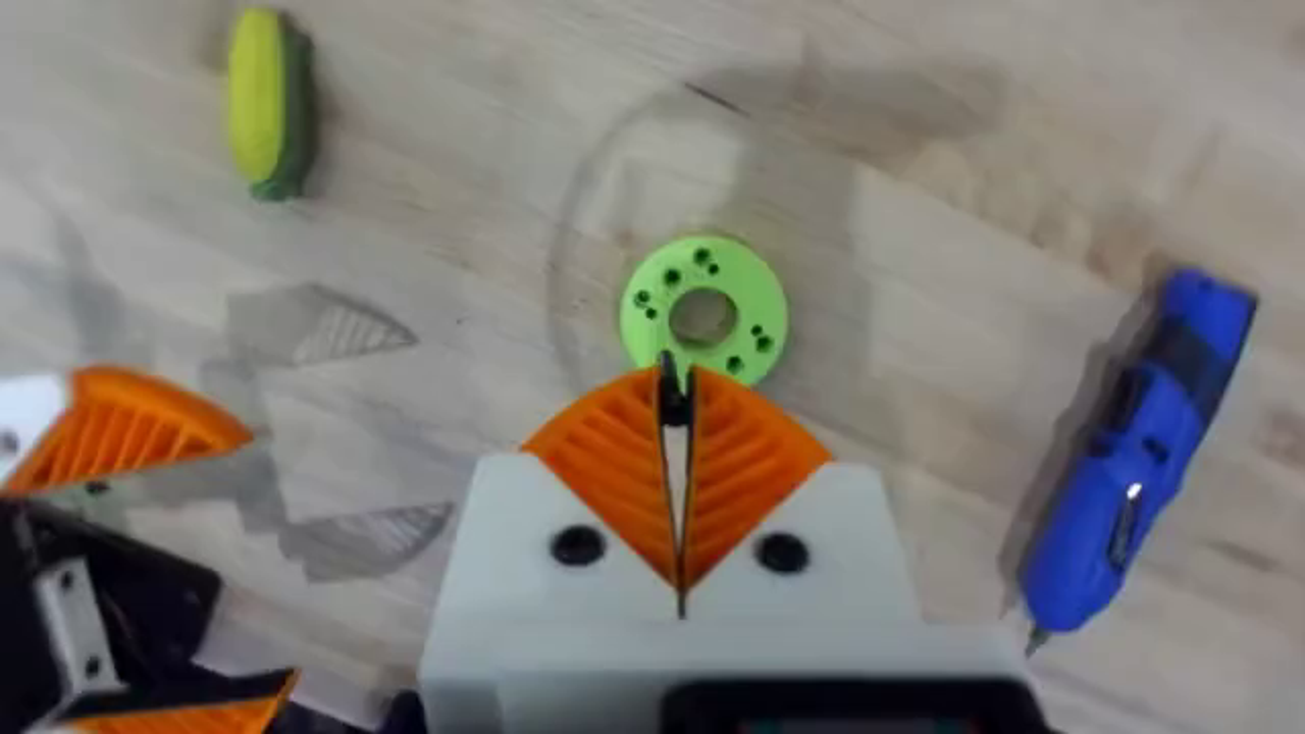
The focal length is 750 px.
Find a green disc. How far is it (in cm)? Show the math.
Location: (708, 261)
Endpoints: (620, 306), (785, 311)
Apparent size = sqrt((785 - 620)^2 + (311 - 306)^2) = 165 px
Actual size ≈ 8.7 cm
Distance from the camera = focal length * actual size / apparent size = 750 * 8.7 / 165 = 39.5 cm
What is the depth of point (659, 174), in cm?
39.5
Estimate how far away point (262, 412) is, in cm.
43.5
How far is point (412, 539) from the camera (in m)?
0.454
